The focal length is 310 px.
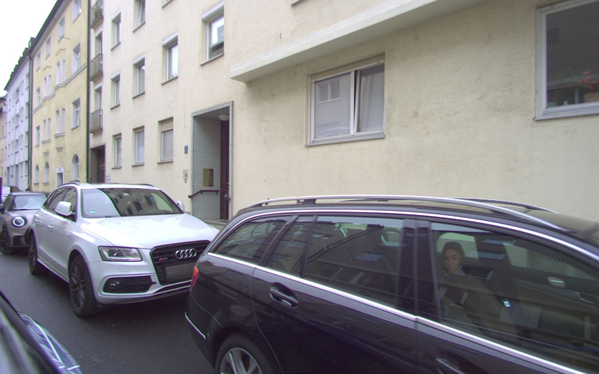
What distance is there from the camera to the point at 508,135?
14.4 feet

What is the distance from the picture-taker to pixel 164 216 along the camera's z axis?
15.5ft

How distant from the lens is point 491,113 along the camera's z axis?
4524 millimetres

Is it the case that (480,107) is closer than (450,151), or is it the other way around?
(480,107)

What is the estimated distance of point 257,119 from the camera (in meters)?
7.90

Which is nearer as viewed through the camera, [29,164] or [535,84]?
[535,84]

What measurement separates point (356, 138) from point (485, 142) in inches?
89.2

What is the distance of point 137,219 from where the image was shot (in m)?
4.29

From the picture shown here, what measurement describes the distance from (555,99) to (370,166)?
9.03ft

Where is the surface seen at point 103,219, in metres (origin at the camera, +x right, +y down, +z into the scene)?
(-2.53, 0.43, 4.12)

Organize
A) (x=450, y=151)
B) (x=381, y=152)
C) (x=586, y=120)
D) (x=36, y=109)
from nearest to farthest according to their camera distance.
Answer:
(x=586, y=120) < (x=450, y=151) < (x=381, y=152) < (x=36, y=109)

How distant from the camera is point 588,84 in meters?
4.04

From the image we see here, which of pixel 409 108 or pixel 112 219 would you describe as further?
pixel 409 108

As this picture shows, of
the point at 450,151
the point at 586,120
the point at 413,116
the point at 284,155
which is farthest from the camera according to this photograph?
the point at 284,155

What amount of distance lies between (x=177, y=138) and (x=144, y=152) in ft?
9.10

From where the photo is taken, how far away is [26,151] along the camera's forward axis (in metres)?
30.0

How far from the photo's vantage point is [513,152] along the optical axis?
4353mm

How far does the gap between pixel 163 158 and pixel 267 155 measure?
230 inches

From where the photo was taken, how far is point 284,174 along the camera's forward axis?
286 inches

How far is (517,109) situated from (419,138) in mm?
1366

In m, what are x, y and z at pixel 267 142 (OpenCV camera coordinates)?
(-0.68, -1.03, 7.66)

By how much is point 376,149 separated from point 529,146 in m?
2.27

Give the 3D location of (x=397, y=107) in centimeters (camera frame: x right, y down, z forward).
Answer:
(183, -135, 554)
